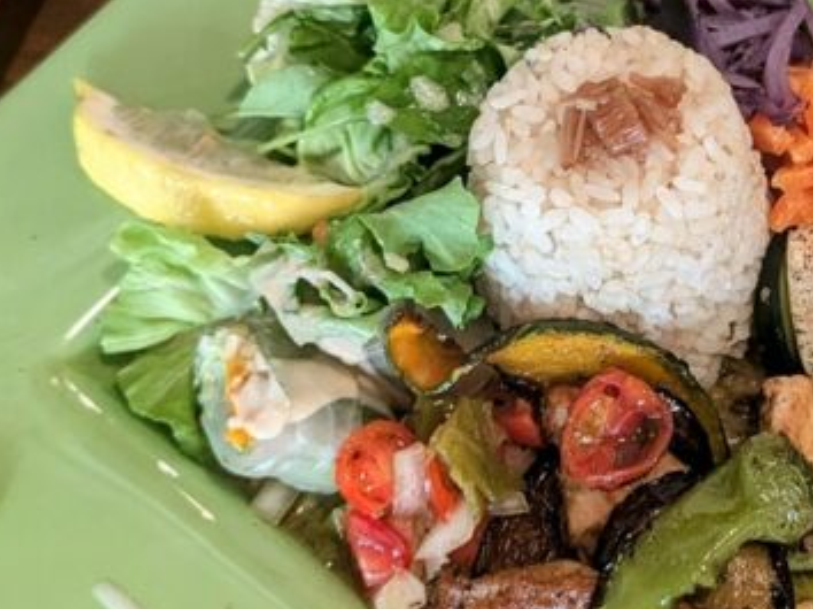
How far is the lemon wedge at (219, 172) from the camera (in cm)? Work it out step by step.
Endpoints: (71, 115), (361, 204)
True span: about 7.3 cm
Apparent span = sqrt((361 - 71)^2 + (204 - 115)^2) = 303 px
Focal length: about 2460 px
Distance = focal length * true span / apparent span = 2460 * 7.3 / 303 = 59.3 cm
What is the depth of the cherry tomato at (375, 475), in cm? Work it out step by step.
Endpoints: (392, 420), (363, 515)
True span: about 2.3 cm
Apparent span = sqrt((392 - 363)^2 + (515 - 420)^2) = 99 px
Distance = focal length * true span / apparent span = 2460 * 2.3 / 99 = 57.2 cm
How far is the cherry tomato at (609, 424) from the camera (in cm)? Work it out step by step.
Endpoints: (614, 369), (614, 493)
True span: about 2.9 cm
Apparent span = 493 - 369 = 124 px
Distance = focal length * true span / apparent span = 2460 * 2.9 / 124 = 57.5 cm
